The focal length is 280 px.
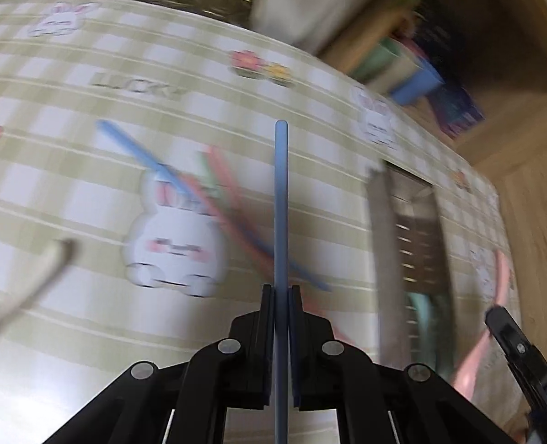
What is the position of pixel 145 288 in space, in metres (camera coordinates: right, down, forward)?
(-0.084, 0.043, 0.166)

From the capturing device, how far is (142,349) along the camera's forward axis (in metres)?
0.151

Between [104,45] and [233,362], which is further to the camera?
[104,45]

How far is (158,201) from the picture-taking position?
192 mm

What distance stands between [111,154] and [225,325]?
0.153 metres

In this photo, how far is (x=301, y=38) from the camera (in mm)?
346

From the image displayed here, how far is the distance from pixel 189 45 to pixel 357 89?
0.241m

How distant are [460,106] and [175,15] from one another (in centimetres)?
61.9

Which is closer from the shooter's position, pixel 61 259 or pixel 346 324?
pixel 61 259

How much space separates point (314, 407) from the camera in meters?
0.068

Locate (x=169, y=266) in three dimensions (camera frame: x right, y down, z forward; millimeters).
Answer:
(-70, 30, 179)

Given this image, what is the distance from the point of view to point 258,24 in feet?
1.163

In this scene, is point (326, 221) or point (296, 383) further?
point (326, 221)

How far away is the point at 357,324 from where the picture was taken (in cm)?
22.9

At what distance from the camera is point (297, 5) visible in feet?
0.959

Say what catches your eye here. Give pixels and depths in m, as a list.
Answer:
- checked tablecloth (53,108): 0.172 m

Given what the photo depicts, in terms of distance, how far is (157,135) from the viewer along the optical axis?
0.691 ft

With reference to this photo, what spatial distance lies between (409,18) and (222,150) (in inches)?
20.49
